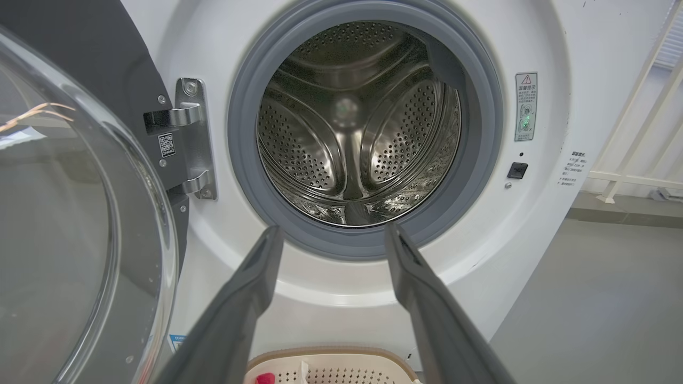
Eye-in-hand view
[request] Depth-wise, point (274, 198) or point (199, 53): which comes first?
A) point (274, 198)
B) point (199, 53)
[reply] B)
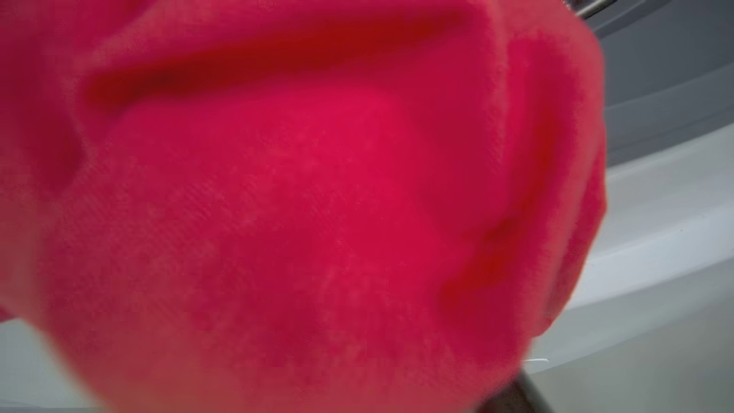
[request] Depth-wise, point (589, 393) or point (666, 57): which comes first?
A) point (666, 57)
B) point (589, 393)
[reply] A)
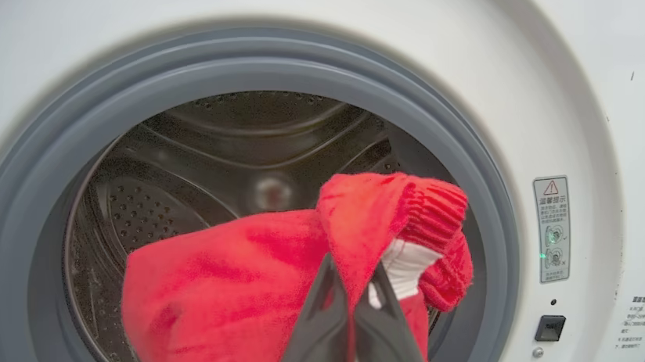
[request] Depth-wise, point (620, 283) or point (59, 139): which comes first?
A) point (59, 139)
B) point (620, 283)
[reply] A)
